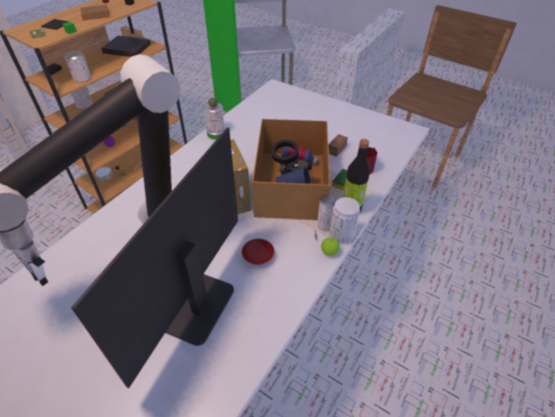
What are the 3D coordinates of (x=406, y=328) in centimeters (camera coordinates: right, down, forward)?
(58.0, 53.9, 182.0)

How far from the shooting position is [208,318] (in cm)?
117.0

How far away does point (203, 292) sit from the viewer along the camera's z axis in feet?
3.800

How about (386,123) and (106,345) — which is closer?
(106,345)

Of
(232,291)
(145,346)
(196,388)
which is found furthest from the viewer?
(232,291)

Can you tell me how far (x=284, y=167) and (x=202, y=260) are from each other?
0.526 m

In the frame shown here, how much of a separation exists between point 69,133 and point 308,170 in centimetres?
95.1

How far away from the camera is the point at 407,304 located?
6.254ft

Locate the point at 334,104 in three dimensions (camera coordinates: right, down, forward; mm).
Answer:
(281, -516, 2012)

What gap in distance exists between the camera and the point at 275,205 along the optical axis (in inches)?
55.75

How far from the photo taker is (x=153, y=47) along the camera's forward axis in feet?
6.451

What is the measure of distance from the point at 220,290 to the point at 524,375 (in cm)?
134.5

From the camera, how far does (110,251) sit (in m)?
1.353

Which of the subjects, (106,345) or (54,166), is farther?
(54,166)

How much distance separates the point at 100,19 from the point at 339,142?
1131mm

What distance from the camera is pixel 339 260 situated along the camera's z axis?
1.334 meters

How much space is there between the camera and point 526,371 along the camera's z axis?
5.541 ft
